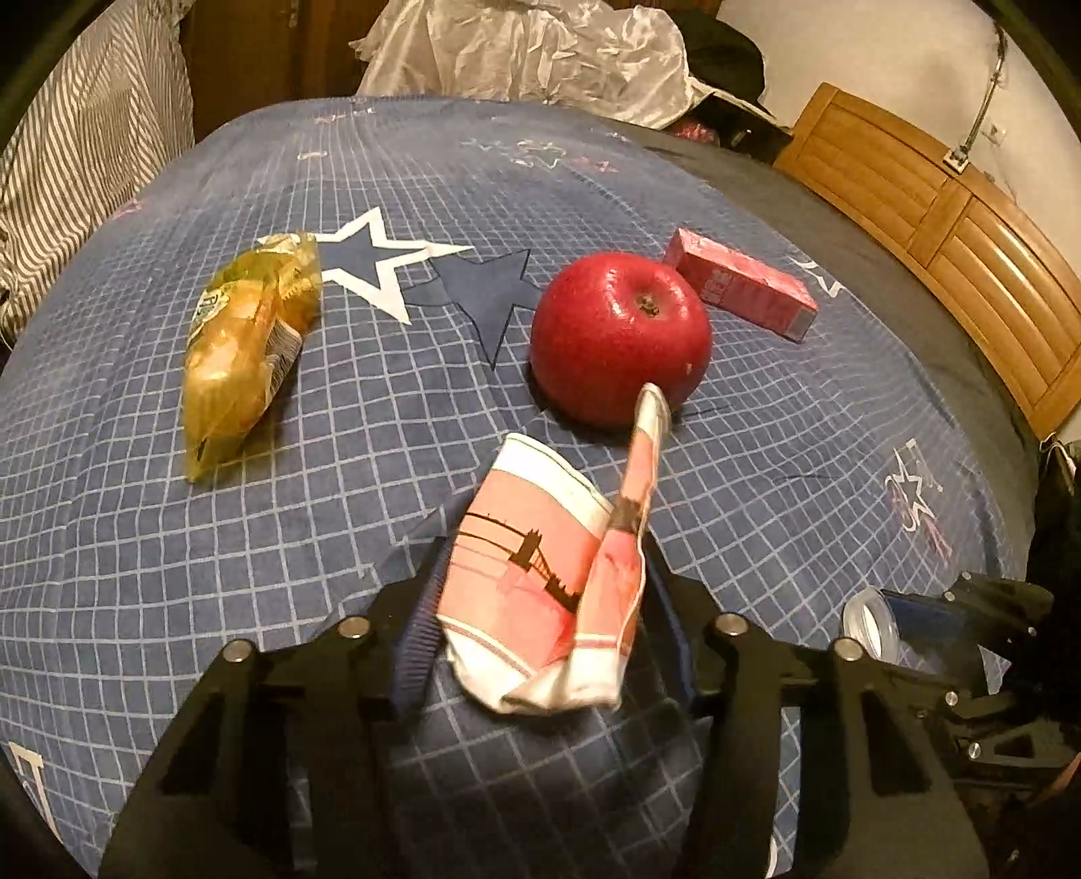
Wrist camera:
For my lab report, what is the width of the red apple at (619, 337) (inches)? 2.8 inches
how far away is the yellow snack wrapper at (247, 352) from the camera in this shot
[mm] 114 millimeters
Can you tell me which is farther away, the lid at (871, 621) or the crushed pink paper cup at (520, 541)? the lid
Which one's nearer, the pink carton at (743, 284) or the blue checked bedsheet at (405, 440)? the blue checked bedsheet
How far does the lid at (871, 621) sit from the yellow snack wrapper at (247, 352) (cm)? 26.9 centimeters
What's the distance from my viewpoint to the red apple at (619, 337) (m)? 0.138 meters
